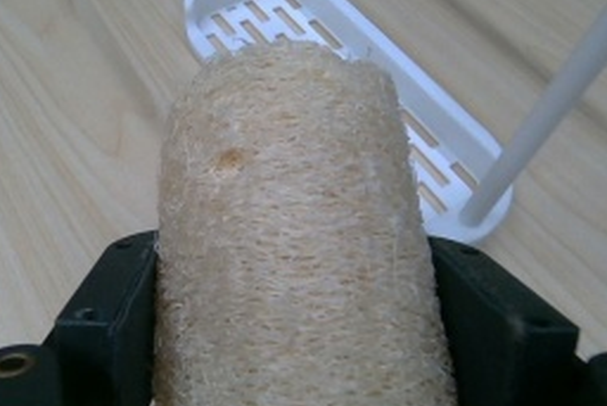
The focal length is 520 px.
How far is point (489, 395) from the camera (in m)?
0.071
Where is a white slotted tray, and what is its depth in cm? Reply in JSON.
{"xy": [435, 150], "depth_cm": 20.2}
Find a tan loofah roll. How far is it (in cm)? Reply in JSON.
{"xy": [295, 269], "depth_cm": 7.5}
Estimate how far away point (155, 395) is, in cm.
8.3
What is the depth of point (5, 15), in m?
0.241
